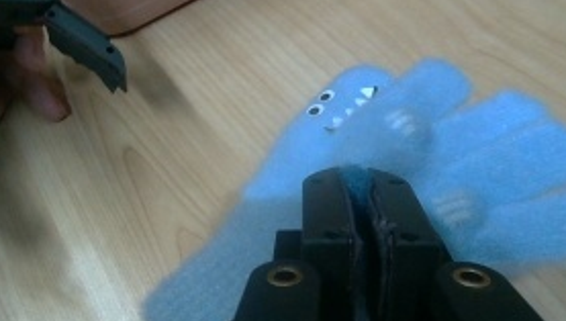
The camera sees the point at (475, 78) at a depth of 23 cm.
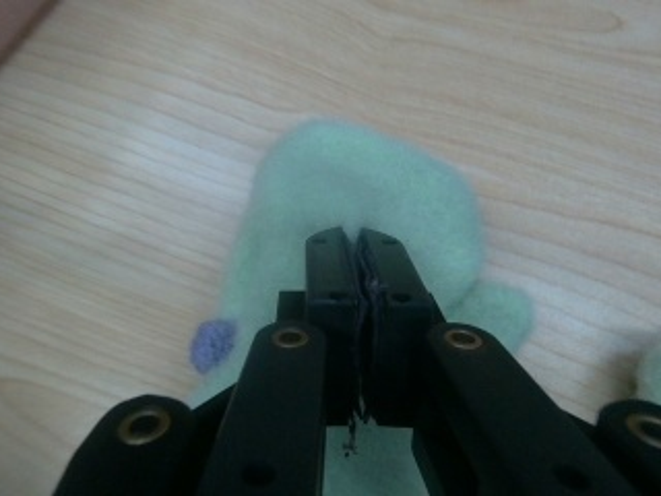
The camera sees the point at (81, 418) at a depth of 13 cm.
